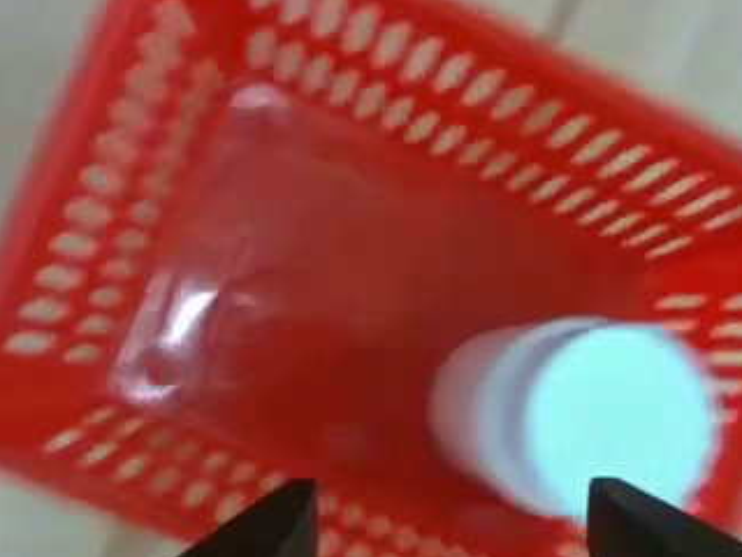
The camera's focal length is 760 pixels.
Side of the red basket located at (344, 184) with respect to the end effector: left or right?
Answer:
left
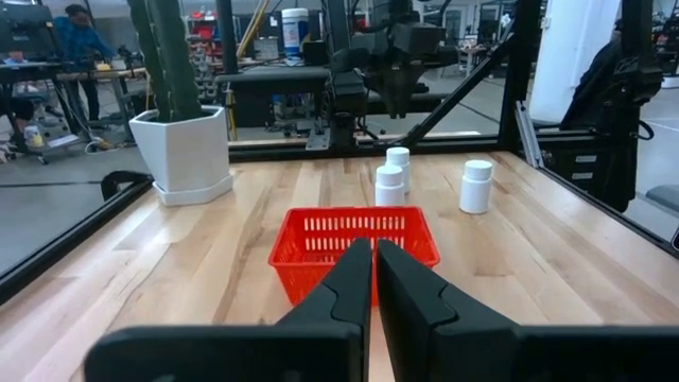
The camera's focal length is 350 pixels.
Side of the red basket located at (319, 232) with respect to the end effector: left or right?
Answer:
left
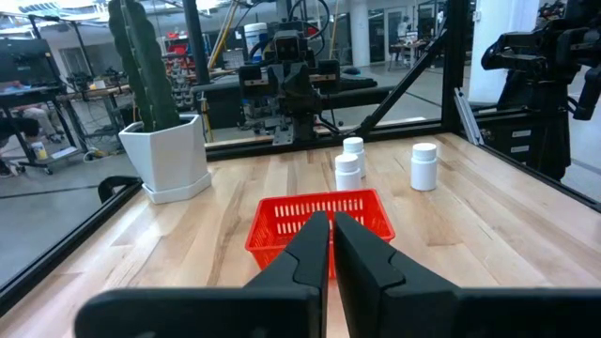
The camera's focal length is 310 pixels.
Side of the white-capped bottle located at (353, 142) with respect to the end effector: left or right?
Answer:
right
